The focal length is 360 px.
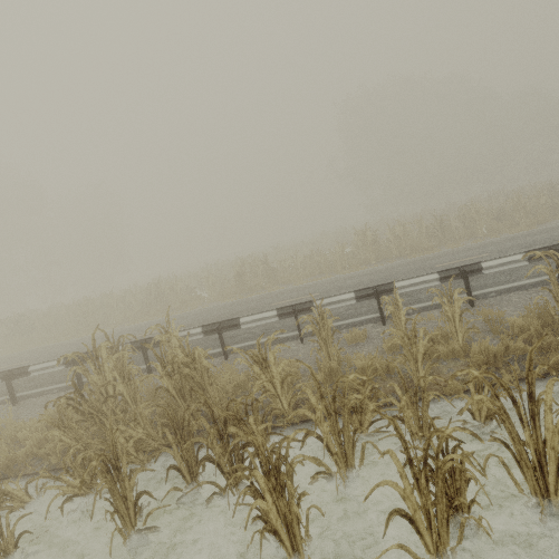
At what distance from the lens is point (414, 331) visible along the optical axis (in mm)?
5466

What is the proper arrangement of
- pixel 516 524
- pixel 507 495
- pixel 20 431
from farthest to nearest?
1. pixel 20 431
2. pixel 507 495
3. pixel 516 524

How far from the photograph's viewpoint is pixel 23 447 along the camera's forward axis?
7.05 meters

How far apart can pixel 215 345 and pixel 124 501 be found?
5.62m

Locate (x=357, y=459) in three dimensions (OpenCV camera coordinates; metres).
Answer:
(1.11, 2.57, 5.45)

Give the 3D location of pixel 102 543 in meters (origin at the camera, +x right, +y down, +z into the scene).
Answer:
(-2.52, 3.71, 5.23)

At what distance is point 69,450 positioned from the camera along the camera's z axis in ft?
17.8

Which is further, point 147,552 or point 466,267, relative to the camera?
point 466,267

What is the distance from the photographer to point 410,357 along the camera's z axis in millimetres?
5712

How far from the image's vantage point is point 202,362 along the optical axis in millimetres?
5820

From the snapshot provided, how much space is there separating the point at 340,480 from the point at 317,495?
2.20ft

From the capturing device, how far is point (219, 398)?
641cm

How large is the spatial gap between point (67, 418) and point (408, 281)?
7.52 m

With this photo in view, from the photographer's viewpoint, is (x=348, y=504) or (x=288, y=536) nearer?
(x=288, y=536)

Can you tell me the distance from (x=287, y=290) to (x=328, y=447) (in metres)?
11.0

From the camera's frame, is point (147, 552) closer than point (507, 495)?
No

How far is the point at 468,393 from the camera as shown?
18.7ft

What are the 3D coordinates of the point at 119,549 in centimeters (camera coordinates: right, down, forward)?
(-218, 365, 506)

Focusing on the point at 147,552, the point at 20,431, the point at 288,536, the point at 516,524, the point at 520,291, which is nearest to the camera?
the point at 288,536
